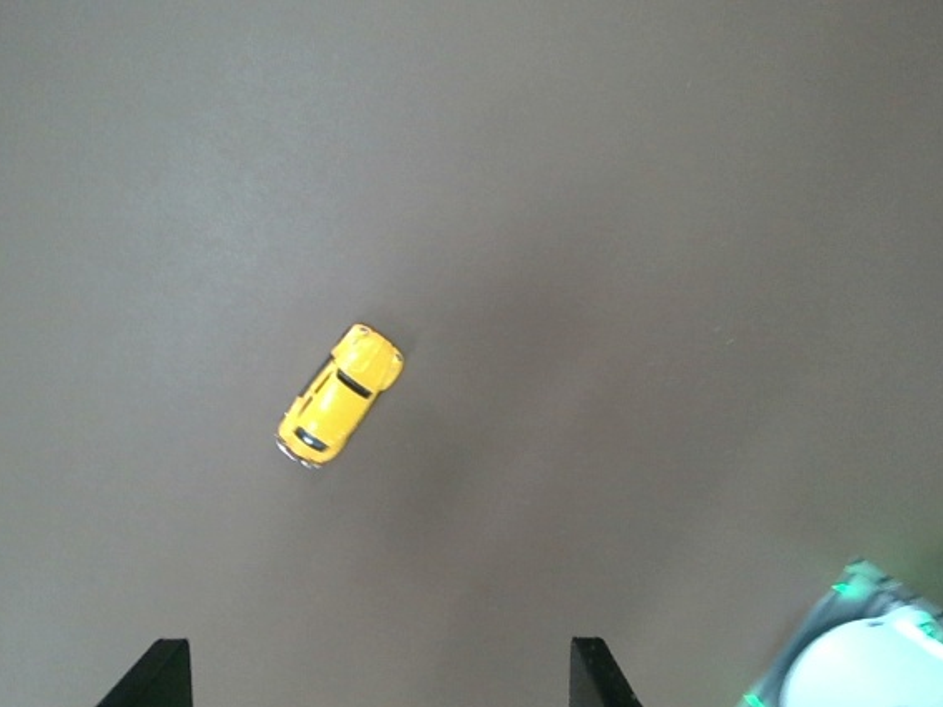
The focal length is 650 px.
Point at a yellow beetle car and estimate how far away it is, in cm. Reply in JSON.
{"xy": [363, 365], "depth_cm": 44.5}
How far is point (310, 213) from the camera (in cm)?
44.9
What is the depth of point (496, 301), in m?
0.48
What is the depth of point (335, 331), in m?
0.47
